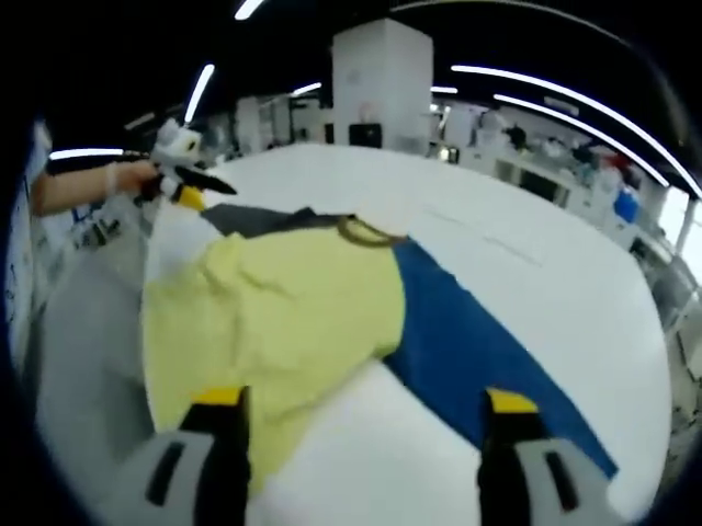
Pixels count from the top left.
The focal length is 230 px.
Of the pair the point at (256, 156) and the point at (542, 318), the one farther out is the point at (256, 156).
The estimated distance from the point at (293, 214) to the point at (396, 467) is 45.0cm.
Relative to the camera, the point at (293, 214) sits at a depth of 44.3cm.
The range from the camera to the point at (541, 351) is 19.6cm.
